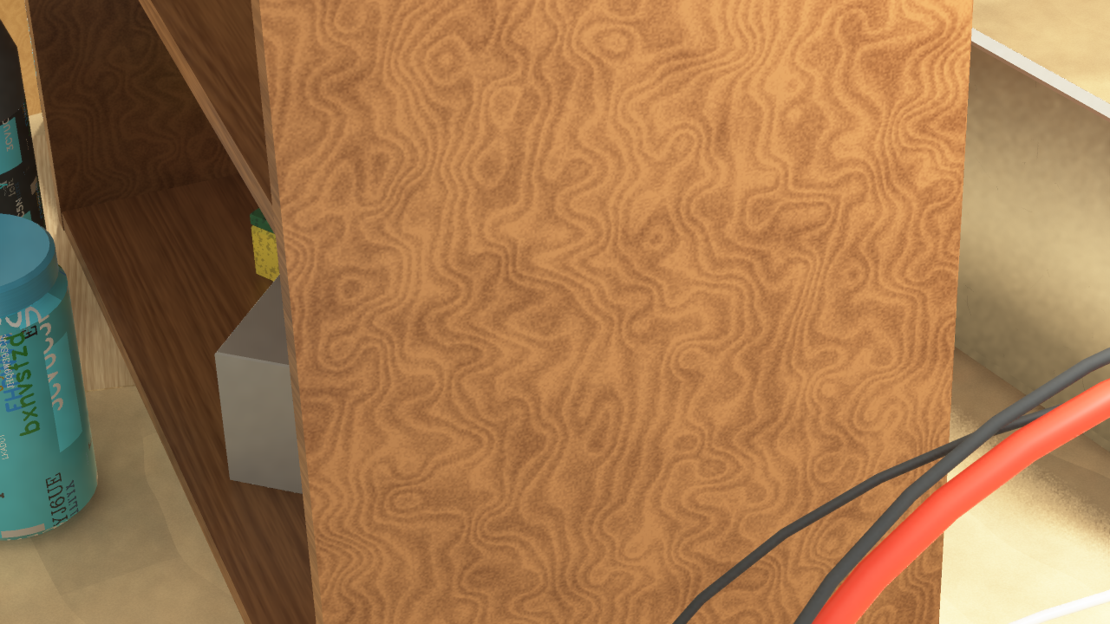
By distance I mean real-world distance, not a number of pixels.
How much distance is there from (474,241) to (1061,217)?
32.9cm

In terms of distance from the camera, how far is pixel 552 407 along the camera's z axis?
0.949 m

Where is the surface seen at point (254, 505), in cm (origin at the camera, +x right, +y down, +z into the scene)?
(-12.9, 8.3, 118.1)

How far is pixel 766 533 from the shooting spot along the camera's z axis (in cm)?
101.6

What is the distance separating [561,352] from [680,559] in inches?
4.41

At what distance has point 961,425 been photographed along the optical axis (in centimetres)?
123.3

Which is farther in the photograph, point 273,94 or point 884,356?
point 884,356

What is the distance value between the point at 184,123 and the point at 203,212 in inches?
1.84

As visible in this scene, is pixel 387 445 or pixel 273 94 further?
pixel 387 445

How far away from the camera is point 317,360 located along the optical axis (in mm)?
903

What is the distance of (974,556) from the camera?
45.42 inches

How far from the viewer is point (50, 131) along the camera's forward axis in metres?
1.367

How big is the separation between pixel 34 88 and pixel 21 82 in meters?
1.191

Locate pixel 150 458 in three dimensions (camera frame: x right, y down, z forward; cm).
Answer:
(-18.1, 6.6, 123.2)

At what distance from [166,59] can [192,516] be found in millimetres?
279

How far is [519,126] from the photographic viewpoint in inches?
34.85

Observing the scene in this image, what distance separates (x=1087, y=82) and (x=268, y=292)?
522mm

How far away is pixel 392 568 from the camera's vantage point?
0.959m

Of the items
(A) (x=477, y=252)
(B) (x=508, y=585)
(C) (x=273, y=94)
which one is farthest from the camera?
(B) (x=508, y=585)

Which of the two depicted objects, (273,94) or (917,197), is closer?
(273,94)

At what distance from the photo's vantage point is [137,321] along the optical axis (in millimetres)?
1305

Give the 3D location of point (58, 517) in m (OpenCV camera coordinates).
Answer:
(-0.213, 0.088, 1.182)

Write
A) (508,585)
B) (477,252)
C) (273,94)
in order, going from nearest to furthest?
1. (273,94)
2. (477,252)
3. (508,585)
